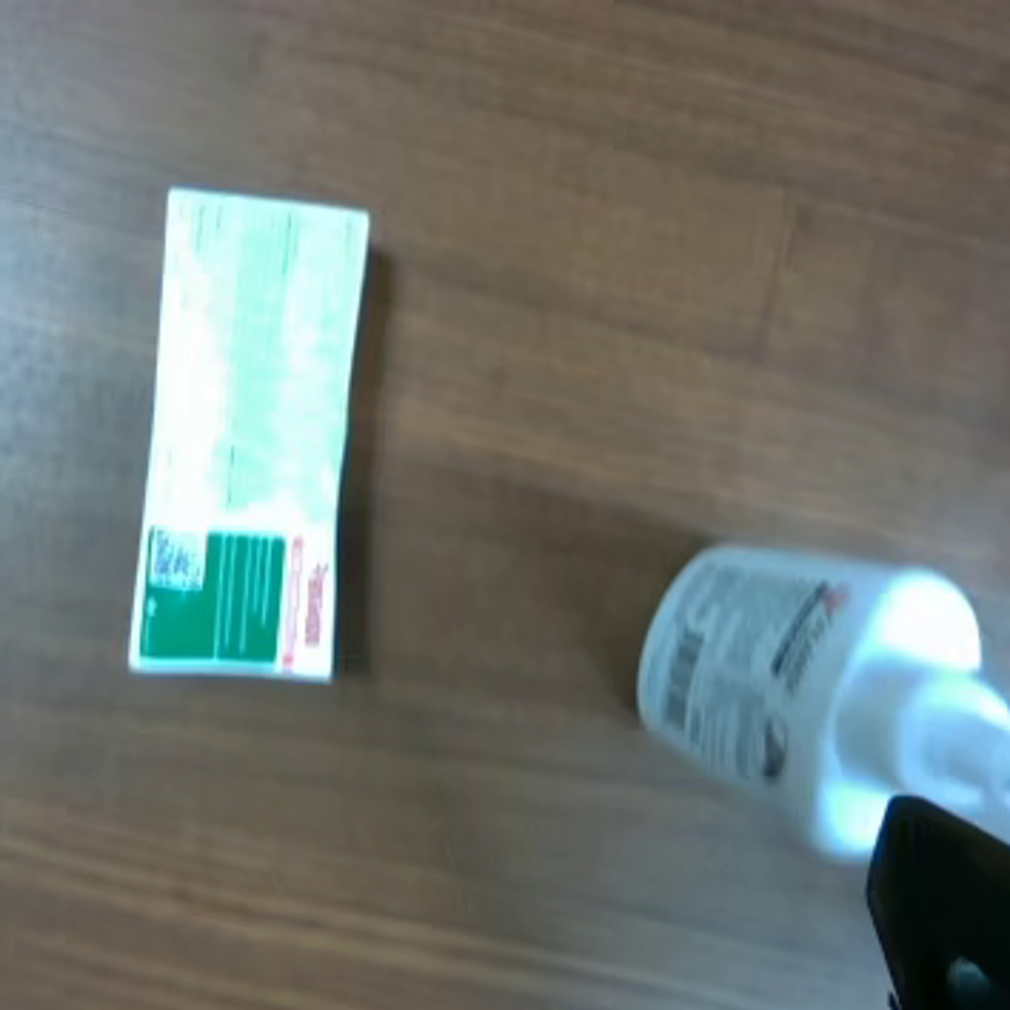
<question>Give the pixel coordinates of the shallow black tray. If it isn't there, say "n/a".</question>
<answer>n/a</answer>
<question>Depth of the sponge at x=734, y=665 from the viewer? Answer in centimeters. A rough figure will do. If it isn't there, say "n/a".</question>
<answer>n/a</answer>
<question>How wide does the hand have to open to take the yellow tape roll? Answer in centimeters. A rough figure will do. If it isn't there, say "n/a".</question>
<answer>n/a</answer>
